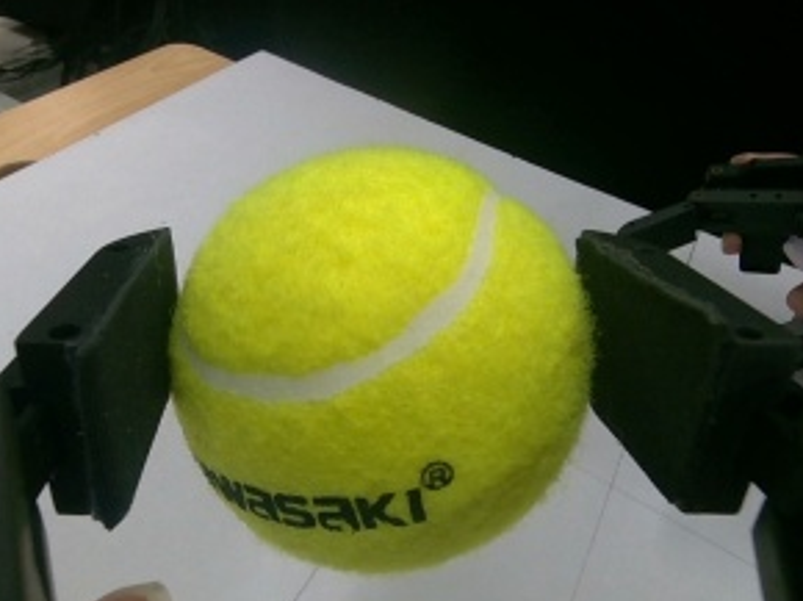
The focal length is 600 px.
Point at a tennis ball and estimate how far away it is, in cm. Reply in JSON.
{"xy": [380, 353], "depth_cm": 6.4}
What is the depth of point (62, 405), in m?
0.07
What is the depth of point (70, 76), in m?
1.82
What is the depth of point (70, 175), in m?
0.39
